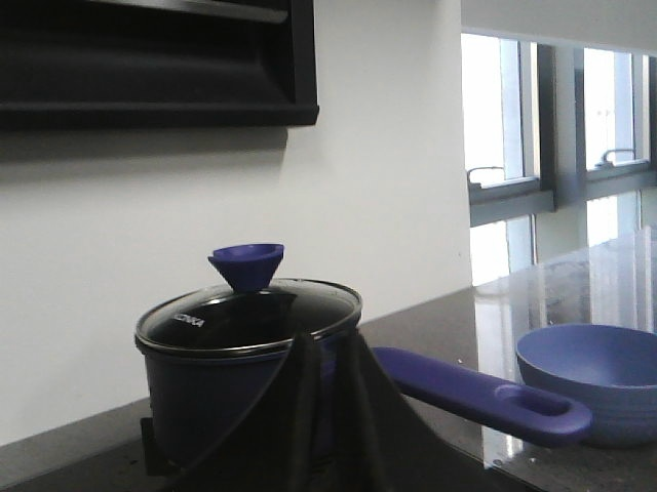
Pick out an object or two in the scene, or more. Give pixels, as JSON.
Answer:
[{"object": "glass lid", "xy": [252, 313]}]

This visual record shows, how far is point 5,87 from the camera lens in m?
0.453

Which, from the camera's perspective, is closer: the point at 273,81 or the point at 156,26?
the point at 156,26

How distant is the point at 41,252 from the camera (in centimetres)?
52.0

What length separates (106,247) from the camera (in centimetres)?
55.7

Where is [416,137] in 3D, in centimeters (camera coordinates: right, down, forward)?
(14.2, -14.4, 82.6)

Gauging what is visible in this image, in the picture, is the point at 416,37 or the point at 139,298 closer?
the point at 139,298

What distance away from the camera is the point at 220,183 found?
2.070 ft

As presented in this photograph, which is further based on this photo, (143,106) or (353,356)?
(143,106)

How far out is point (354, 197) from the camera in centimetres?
76.1

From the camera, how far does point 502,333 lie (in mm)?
695

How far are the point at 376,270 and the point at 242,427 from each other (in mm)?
737

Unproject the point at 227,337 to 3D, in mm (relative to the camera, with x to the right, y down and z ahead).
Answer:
(-65, 71, 322)

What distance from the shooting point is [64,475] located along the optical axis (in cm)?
45.4

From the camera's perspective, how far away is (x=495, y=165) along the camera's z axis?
1.570m

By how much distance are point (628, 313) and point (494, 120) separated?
3.082 feet

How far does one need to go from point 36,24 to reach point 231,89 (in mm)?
195

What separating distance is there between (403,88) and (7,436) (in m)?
0.682
